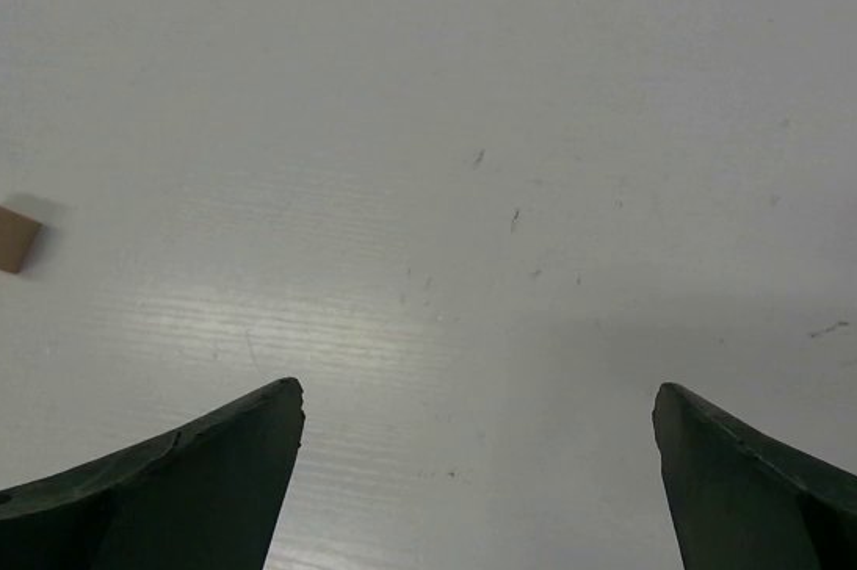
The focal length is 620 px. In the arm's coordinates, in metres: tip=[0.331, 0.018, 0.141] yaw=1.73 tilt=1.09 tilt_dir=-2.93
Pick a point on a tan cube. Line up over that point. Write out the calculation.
Tan cube: pixel (10, 232)
Where the gripper would land: (519, 420)
Error right in the picture ≈ -0.253 m
Error up in the picture ≈ 0.091 m
Picture right, in the arm's axes = (cos(yaw), sin(yaw)) = (cos(1.73), sin(1.73)) = (-0.159, 0.987)
Picture up, in the arm's axes = (-sin(yaw), cos(yaw)) = (-0.987, -0.159)
Move = error right × picture right + error up × picture up = -0.253 × (-0.159, 0.987) + 0.091 × (-0.987, -0.159) = (-0.050, -0.264) m
Goal = tip + move = (0.331, 0.018) + (-0.050, -0.264) = (0.281, -0.246) m
Distance to move = √((-0.050)² + (-0.264)²) = 0.269 m
Lined up already (within 0.02 m)? 0.269 ≥ 0.02, so no
